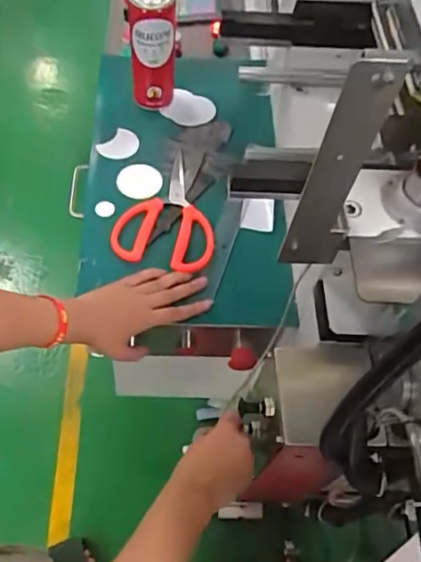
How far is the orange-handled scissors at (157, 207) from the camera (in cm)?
71.7
